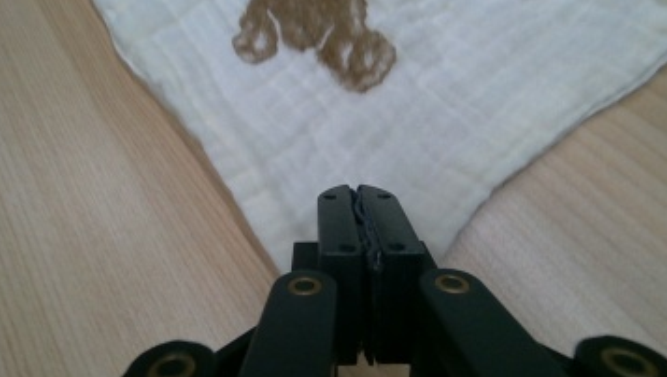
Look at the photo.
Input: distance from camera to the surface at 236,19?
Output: 6.0 in
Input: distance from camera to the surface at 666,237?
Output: 4.6 in
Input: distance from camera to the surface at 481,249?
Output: 4.6 in
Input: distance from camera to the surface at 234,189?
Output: 4.9 in
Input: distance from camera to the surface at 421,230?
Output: 4.6 in
